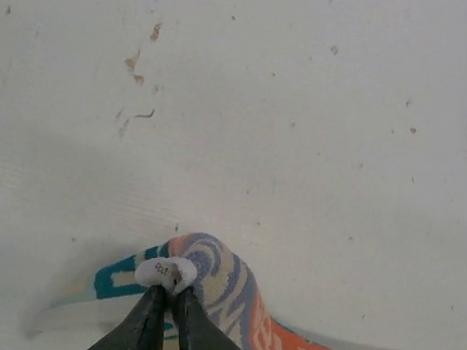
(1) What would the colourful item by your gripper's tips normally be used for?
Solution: It looks like something used for wiping or drying things.
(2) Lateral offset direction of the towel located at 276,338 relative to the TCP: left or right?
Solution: Right.
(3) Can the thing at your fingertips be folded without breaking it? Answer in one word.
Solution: Yes
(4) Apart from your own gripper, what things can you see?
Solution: A patterned cloth, a marked white surface
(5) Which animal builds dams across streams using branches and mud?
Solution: The beaver
